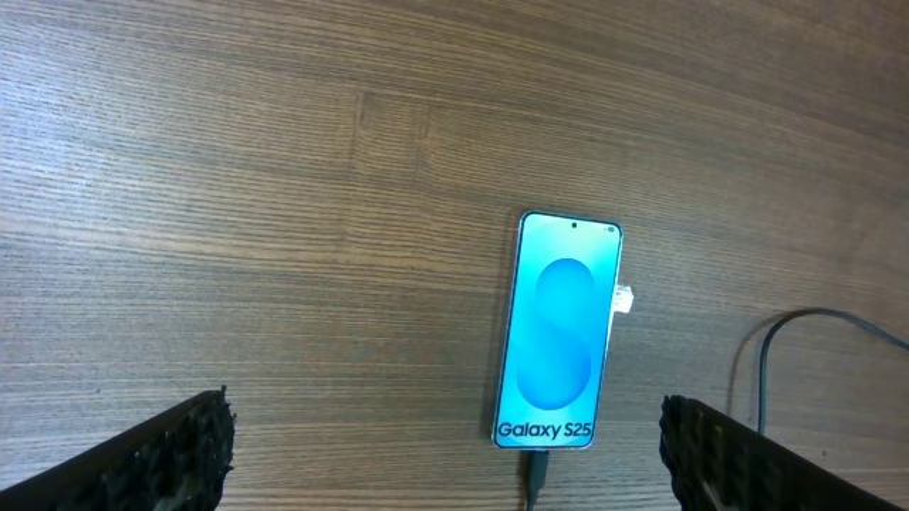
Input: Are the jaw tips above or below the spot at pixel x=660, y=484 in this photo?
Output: above
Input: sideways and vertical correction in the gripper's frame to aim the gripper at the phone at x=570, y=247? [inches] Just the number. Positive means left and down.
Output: [-2.8, 1.8]
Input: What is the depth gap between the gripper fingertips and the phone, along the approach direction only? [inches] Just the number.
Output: 7.2
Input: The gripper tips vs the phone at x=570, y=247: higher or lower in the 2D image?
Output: lower
